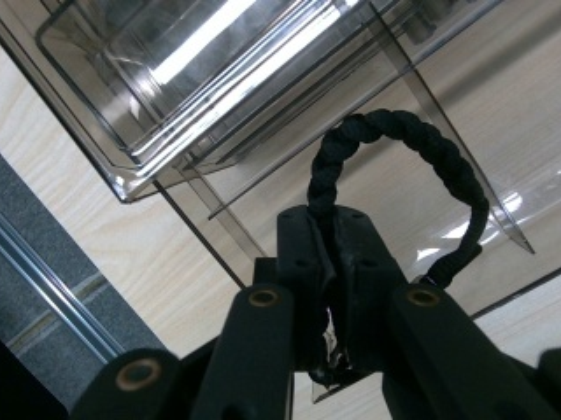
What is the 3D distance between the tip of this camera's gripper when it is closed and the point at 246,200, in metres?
0.097

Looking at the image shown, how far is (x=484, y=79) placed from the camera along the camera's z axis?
175mm

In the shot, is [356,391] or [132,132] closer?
[132,132]

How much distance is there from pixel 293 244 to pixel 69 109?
0.068 metres

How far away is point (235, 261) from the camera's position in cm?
11.5

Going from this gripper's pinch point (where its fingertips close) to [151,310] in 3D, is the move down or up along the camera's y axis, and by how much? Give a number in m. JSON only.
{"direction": "down", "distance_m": 0.053}

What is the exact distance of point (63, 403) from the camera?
37.78 inches

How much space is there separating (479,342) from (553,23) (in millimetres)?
174

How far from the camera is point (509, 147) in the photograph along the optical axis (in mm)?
179

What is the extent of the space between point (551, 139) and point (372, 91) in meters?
0.087

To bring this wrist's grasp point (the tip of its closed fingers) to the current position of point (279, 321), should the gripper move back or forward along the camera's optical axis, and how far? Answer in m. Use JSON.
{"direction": "back", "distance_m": 0.048}

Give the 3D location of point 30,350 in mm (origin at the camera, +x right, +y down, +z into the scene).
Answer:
(-615, 348, 944)

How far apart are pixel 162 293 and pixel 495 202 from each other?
18.8cm

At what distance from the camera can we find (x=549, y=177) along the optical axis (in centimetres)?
17.9

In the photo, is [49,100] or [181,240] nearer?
[49,100]

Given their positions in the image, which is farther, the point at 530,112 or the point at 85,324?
the point at 85,324

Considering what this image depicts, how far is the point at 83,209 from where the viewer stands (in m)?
0.222

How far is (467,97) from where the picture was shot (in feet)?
0.582

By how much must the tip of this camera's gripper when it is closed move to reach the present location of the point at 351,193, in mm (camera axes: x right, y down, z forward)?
(24, -16, 82)

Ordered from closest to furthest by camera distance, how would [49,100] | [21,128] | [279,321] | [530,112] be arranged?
[279,321] → [49,100] → [530,112] → [21,128]

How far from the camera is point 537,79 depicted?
6.74 inches

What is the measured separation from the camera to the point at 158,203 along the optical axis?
0.709 feet

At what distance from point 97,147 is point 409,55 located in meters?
0.145

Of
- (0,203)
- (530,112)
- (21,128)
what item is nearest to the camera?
(530,112)

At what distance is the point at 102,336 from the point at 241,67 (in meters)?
0.975

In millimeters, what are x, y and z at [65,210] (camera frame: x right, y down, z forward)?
(-125, 1, 224)

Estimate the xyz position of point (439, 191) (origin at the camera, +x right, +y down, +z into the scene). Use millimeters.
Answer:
(79, -9, 188)
